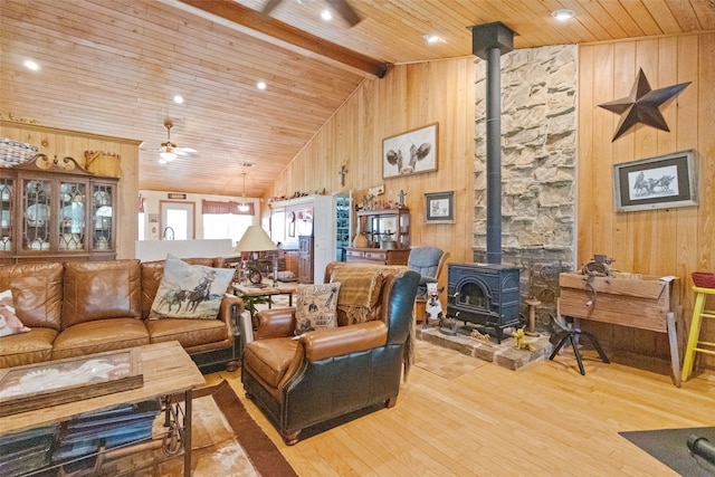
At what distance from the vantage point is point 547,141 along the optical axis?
388 centimetres

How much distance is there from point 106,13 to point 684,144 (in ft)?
21.4

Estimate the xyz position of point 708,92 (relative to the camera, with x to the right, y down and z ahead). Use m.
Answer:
(2.98, -1.24, 3.03)

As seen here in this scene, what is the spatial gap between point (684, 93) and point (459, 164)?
91.3 inches

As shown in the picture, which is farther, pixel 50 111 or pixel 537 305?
pixel 50 111

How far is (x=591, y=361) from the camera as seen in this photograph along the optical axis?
3.32 m

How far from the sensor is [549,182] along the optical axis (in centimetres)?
386

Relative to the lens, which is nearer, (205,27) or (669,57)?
(669,57)

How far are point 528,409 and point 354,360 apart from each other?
1.29 meters

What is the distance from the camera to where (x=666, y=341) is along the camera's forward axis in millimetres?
3295

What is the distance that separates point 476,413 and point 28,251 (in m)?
4.97

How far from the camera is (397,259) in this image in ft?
18.1

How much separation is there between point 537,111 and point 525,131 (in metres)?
0.24

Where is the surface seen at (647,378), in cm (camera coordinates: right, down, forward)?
(238, 115, 293)

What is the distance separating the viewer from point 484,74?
4414 mm

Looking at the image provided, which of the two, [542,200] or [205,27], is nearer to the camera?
[542,200]

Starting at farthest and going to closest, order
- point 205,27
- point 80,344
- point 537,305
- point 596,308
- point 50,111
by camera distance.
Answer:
point 50,111 > point 205,27 > point 537,305 > point 596,308 > point 80,344

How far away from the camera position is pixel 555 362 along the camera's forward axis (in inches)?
130

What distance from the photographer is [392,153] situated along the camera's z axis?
5.92 metres

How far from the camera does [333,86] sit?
668 centimetres

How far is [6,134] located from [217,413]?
4.24 meters

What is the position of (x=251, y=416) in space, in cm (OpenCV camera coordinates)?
(-68, 115, 231)

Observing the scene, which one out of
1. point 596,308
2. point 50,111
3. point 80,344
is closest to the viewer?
point 80,344
